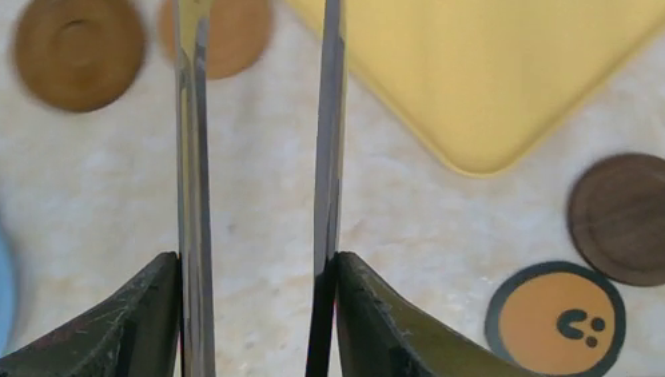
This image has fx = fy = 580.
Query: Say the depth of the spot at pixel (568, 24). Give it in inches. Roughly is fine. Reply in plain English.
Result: Estimated at 17 in.
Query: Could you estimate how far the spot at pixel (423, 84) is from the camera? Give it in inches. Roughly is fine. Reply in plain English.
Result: Its depth is about 17 in.
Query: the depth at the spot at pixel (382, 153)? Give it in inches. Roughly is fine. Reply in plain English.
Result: 17 in from the camera.
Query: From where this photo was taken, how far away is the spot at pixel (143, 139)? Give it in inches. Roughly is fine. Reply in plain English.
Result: It's 17 in away.
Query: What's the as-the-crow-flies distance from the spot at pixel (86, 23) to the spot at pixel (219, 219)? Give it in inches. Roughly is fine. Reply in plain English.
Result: Best guess: 7 in.
